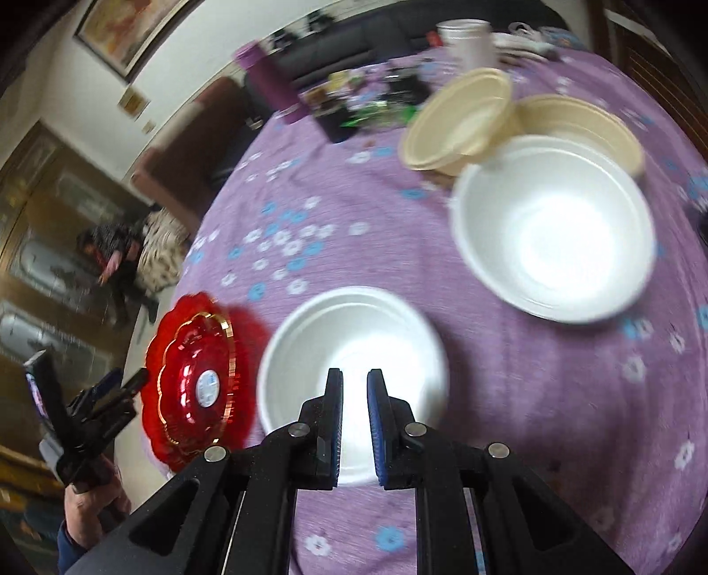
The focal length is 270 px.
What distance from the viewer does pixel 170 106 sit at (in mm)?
1410

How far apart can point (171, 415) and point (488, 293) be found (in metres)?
0.37

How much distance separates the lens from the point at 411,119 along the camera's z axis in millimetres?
299

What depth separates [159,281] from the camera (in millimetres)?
2001

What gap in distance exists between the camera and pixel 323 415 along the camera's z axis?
3.51 inches

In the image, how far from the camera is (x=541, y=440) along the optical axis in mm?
127

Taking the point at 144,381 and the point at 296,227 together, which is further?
the point at 296,227

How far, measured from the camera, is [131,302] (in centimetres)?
226.1

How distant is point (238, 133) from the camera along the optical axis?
4.337 feet

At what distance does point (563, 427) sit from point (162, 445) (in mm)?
384

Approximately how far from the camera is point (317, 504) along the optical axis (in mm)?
170

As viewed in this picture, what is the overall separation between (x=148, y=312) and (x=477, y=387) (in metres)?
2.78

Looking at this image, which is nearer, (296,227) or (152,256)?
(296,227)

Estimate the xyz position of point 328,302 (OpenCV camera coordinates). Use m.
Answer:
(-0.015, -0.001, 0.194)

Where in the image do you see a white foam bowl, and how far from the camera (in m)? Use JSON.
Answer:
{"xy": [349, 335], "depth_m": 0.210}

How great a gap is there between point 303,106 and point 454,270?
0.51 m

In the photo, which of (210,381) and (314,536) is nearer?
(314,536)

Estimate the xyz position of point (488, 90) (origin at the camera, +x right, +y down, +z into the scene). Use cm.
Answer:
(14.4, -22.2, 18.8)
